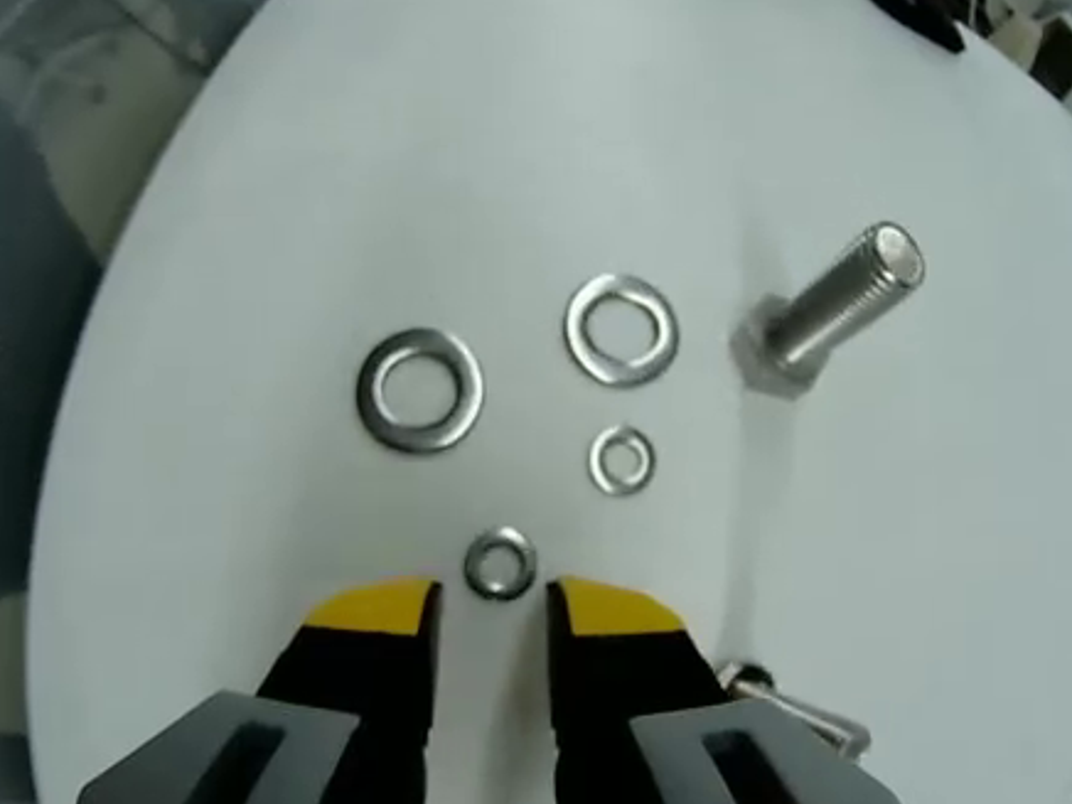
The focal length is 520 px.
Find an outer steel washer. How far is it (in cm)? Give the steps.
Position in the image: (421, 342)
Edge pixels: (357, 390), (483, 390)
Size in pixels = 483 - 357 = 126 px
Actual size ≈ 3.5 cm
Distance from the camera = focal length × actual size / size in pixels = 520 × 3.5 / 126 = 14.4 cm
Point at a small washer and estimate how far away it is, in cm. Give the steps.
Position in the image: (502, 539)
Edge pixels: (465, 563), (537, 563)
Size in pixels = 537 - 465 = 72 px
Actual size ≈ 1.9 cm
Distance from the camera = focal length × actual size / size in pixels = 520 × 1.9 / 72 = 13.7 cm
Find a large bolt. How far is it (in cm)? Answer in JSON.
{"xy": [783, 345], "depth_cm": 13.0}
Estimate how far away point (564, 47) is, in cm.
19.9
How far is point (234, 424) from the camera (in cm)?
14.2
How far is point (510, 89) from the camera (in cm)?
18.8
